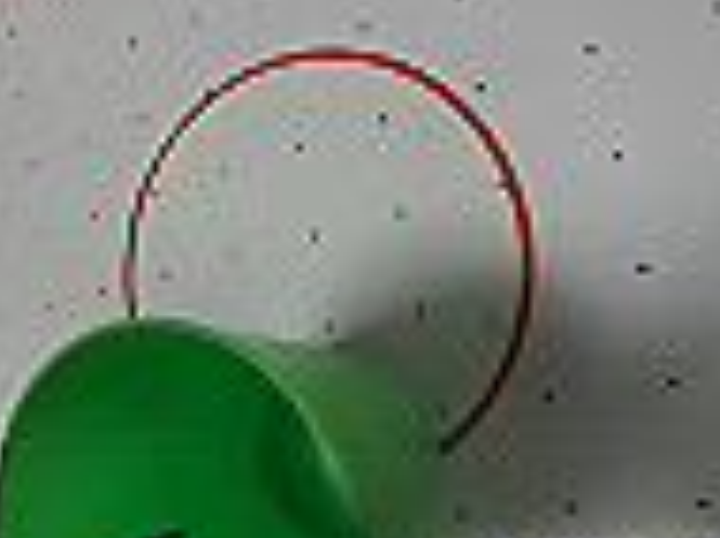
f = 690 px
closest to cam between the point at x=193, y=64 and the point at x=504, y=375?
The point at x=504, y=375
checking depth order, the point at x=450, y=223 or the point at x=94, y=443 nearer the camera?
The point at x=94, y=443
Estimate depth: the point at x=375, y=200. Measure in centimeters.
18.3 cm
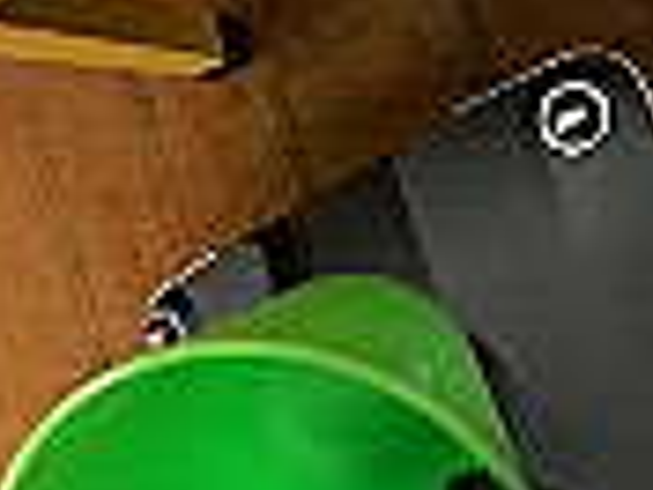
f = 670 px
closest to cam between the point at x=300, y=211 and the point at x=3, y=270?
The point at x=300, y=211
checking depth order, the point at x=211, y=233 or the point at x=285, y=48 nearer the camera?
The point at x=285, y=48
Estimate depth: the point at x=70, y=322. Measure in centimeters.
142.6 cm
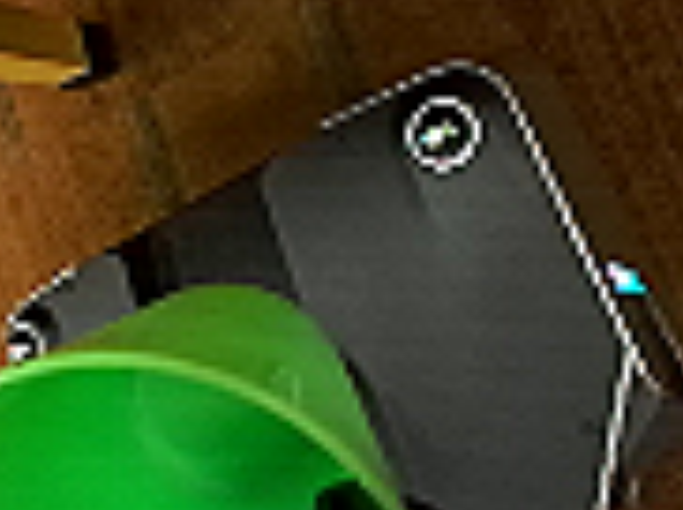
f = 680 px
closest to cam between the point at x=649, y=438 and the point at x=161, y=453?
The point at x=161, y=453
checking depth order, the point at x=93, y=26 or the point at x=326, y=303 nearer the camera?
The point at x=326, y=303
Estimate depth: the point at x=476, y=483. Measure in centimeters.
51.9 cm
